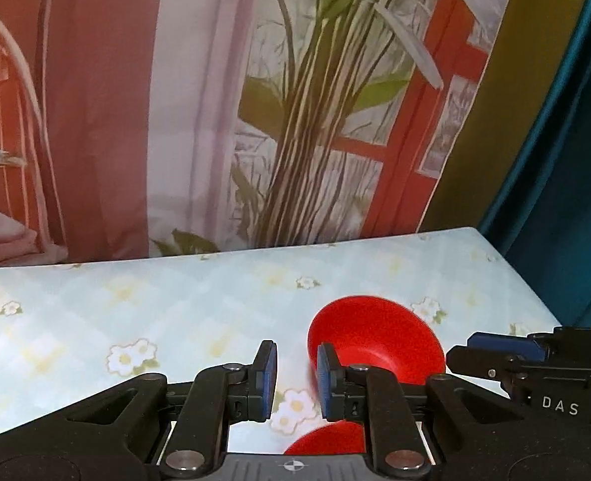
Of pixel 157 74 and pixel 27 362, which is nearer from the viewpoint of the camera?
pixel 27 362

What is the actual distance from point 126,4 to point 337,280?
338mm

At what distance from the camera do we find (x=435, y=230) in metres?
0.574

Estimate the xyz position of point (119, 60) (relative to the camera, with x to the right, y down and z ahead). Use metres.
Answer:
(-0.155, -0.161, 0.280)

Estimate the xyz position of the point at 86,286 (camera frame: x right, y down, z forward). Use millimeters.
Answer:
(-199, 42, 316)

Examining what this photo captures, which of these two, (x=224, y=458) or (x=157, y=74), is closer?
(x=224, y=458)

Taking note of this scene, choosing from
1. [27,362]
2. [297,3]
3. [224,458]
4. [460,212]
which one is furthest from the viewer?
[460,212]

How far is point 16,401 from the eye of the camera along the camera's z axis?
205mm

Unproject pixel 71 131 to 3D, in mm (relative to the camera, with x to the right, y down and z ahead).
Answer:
(-215, -108, 305)

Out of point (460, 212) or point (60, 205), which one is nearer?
point (60, 205)

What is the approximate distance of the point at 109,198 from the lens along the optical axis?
0.370 m

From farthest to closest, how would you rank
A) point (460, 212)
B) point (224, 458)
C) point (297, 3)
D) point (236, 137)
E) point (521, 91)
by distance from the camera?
point (460, 212) > point (521, 91) > point (236, 137) > point (297, 3) > point (224, 458)

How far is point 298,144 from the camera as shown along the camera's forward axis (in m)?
0.396

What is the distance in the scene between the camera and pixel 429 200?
1.668 ft

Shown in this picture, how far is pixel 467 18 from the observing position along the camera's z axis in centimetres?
33.8

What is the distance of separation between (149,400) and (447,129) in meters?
0.462

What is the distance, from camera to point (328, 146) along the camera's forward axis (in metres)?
0.407

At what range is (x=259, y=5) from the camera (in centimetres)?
28.8

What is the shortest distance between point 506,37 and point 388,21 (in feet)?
0.618

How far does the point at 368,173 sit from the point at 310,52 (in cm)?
16.7

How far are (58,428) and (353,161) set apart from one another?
1.334ft

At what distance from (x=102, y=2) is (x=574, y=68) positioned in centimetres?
68.1

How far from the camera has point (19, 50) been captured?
232 mm
